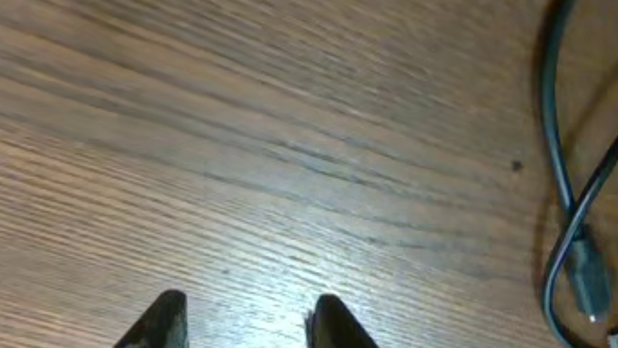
left or right the plug at pixel (588, 271):
right
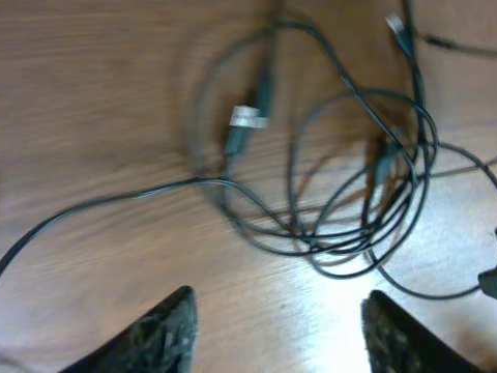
left or right the silver-tipped connector at pixel (396, 25):
right
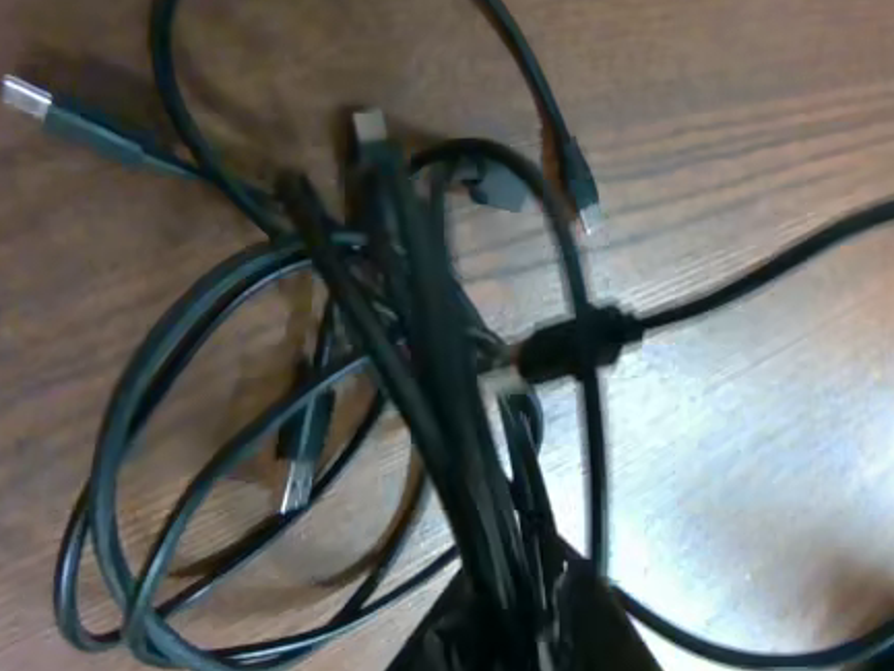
left or right the silver connector at pixel (27, 98):
left
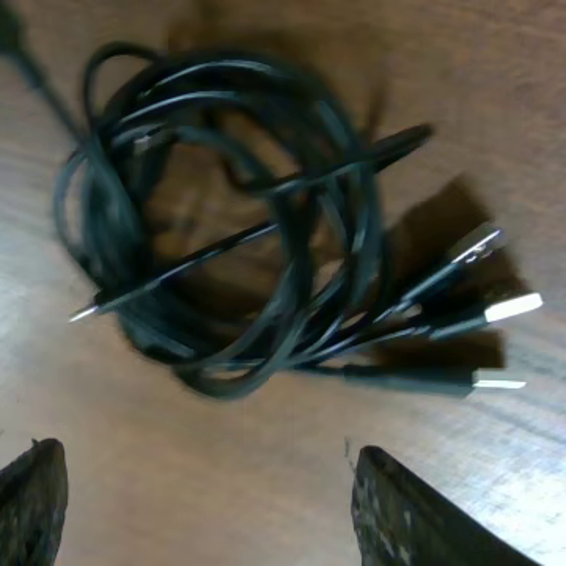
left or right the silver connector at pixel (475, 246):
right
